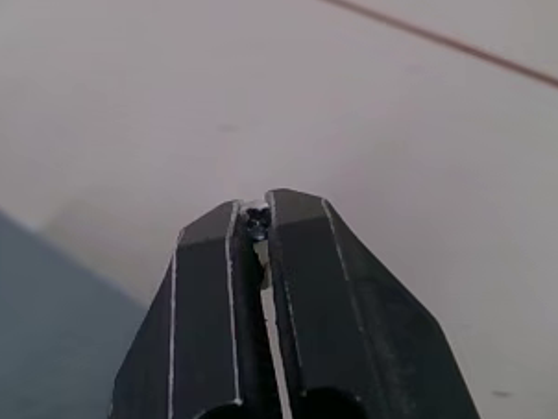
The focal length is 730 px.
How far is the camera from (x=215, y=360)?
0.068m

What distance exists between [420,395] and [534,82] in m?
0.229

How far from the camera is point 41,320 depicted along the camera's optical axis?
0.154 m

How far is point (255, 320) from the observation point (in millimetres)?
75

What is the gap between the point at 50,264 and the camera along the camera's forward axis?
16.3 cm

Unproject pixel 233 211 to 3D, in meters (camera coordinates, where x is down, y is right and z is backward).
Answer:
(0.000, -0.006, -0.098)

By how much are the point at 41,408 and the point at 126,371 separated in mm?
84

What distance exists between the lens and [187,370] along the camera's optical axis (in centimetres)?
6.8

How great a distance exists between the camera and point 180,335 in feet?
0.235

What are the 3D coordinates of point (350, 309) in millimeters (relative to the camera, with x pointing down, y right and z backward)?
(9, 7, -70)

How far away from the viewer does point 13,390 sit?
0.139m

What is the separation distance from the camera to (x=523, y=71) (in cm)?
27.3

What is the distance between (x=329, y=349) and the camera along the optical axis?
0.067 m

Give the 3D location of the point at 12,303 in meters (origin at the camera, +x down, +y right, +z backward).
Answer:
(0.020, -0.056, -0.148)
